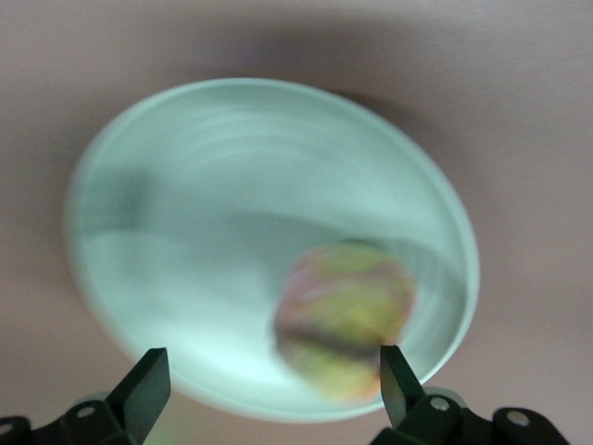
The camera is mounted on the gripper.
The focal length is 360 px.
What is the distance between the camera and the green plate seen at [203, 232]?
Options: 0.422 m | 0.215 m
0.215 m
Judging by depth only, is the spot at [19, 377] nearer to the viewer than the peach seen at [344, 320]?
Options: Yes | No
No
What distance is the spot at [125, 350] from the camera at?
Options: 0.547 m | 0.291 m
0.291 m
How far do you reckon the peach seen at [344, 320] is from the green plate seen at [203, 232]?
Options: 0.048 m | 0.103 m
0.103 m
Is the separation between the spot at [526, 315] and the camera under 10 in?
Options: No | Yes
Yes
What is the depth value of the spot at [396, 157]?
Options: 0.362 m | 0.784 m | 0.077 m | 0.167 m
0.167 m
